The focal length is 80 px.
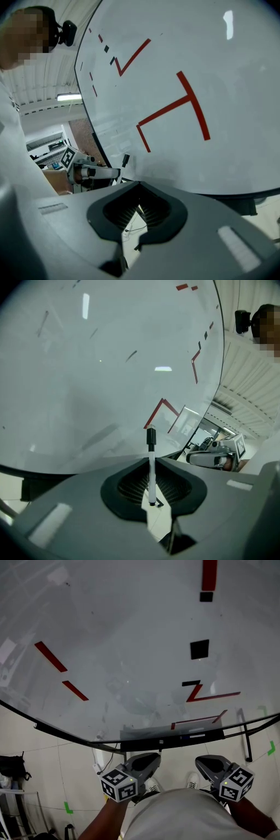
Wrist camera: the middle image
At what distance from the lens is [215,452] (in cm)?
17.4

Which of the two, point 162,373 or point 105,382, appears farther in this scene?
point 162,373

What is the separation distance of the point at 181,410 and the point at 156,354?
8.44 inches

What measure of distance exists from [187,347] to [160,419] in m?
0.197

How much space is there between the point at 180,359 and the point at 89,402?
0.194 metres

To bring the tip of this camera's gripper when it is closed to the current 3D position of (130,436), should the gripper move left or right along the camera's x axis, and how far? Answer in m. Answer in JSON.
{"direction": "left", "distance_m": 0.045}

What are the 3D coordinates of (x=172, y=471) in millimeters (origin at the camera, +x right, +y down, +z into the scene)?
(31, 52, 70)

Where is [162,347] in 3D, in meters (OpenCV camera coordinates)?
(0.033, -0.122, 0.107)

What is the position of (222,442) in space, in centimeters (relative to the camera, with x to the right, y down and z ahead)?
(24.3, 6.9, 16.8)

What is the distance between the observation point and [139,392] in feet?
0.438

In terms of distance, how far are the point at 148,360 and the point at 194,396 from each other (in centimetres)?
27.8

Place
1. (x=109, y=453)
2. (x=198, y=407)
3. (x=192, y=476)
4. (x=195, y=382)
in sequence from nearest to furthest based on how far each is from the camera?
(x=192, y=476) → (x=109, y=453) → (x=195, y=382) → (x=198, y=407)

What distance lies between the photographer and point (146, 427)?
194 millimetres

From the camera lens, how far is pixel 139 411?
0.155 metres

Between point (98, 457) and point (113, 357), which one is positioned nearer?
point (113, 357)

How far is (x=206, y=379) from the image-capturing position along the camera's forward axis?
0.294 metres

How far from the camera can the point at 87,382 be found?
8.3 cm

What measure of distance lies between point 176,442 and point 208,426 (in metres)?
5.210

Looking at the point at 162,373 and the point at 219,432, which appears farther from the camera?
the point at 219,432

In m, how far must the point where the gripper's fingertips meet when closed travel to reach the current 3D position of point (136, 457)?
0.154

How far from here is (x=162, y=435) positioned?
0.884 feet

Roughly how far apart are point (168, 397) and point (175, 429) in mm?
192

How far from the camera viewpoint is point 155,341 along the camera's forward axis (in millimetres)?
96

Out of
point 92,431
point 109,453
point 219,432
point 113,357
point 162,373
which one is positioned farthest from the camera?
point 219,432

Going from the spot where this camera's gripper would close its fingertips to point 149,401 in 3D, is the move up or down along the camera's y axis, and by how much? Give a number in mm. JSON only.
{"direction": "up", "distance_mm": 87}

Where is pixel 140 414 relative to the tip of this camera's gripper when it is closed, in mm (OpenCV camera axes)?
(-24, -61, 53)

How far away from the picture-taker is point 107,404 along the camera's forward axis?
0.112 m
